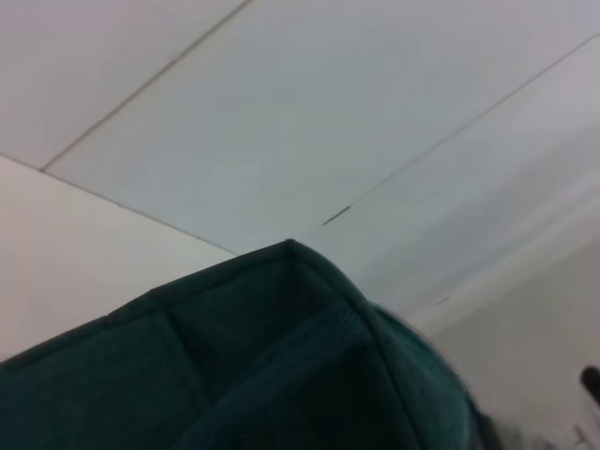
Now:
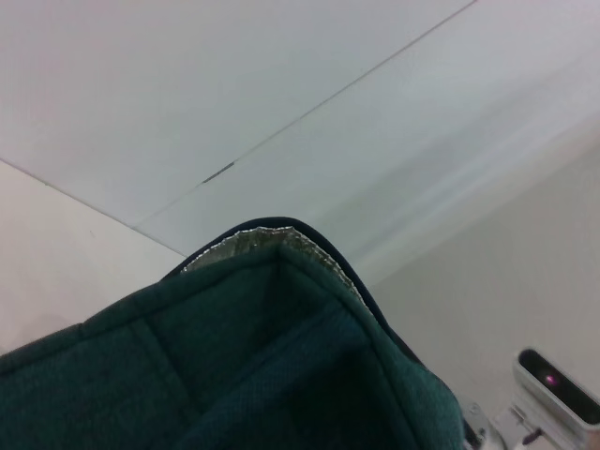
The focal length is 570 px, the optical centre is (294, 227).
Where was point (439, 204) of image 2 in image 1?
[558, 223]
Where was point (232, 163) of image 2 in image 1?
[348, 207]
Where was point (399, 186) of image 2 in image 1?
[513, 210]
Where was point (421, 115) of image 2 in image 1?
[531, 147]
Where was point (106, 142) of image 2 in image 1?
[244, 202]
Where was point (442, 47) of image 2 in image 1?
[547, 89]
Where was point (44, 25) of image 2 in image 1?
[201, 128]
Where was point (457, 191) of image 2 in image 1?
[577, 209]
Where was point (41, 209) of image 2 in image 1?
[196, 261]
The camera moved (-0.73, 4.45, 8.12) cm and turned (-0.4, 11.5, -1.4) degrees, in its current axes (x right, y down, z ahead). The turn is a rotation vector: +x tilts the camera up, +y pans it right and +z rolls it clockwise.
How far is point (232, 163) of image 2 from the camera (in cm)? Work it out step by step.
Match in image 1: (348, 207)
Lens distortion: small
Corrected for the turn = (348, 207) rotated by (0.4, -11.5, 1.4) degrees = (234, 203)
Parallax in y = 203 - 163 = 40 px
Pixels from centre = 203 - 227 = -24 px
Depth = (focal length · move down - pixels from centre · move ahead) / parallax = (570 · 4.45 - (-24) · 8.12) / 40 = (2536.5 - (-194.88)) / 40 = 2731.38 / 40 = 68.3 cm
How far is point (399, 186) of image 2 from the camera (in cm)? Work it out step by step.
Match in image 1: (513, 210)
Lens distortion: small
Corrected for the turn = (513, 210) rotated by (0.4, -11.5, 1.4) degrees = (390, 211)
Parallax in y = 211 - 186 = 25 px
Pixels from centre = 211 - 227 = -16 px
Depth = (focal length · move down - pixels from centre · move ahead) / parallax = (570 · 4.45 - (-16) · 8.12) / 25 = (2536.5 - (-129.92)) / 25 = 2666.42 / 25 = 106.7 cm
